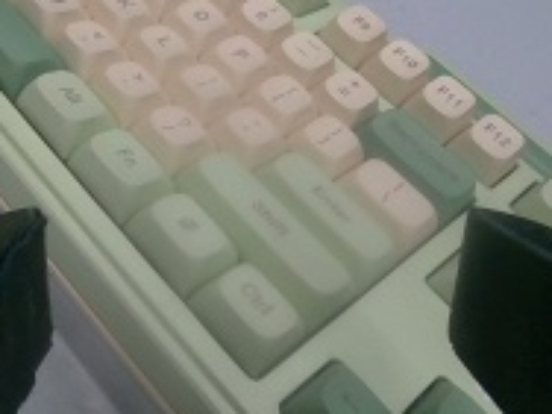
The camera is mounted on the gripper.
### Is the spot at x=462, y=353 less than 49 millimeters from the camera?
No

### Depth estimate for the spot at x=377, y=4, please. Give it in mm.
316 millimeters

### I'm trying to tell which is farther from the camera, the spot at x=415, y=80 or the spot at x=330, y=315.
The spot at x=415, y=80

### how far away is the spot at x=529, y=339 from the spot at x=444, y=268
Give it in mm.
84 millimeters

